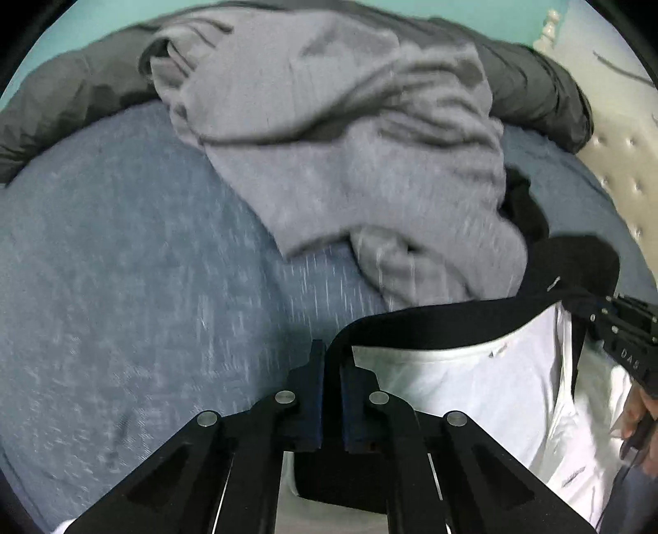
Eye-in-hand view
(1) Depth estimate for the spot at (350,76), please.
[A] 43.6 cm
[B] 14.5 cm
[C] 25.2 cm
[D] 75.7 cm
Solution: [B]
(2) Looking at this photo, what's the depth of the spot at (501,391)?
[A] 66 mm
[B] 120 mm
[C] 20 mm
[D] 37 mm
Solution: [B]
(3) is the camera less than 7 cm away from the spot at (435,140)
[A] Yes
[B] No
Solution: [B]
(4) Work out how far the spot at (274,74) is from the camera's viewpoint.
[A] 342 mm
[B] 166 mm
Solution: [B]
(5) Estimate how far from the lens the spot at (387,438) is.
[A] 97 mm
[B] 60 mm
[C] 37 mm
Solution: [B]
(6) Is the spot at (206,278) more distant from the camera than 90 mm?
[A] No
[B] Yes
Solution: [B]
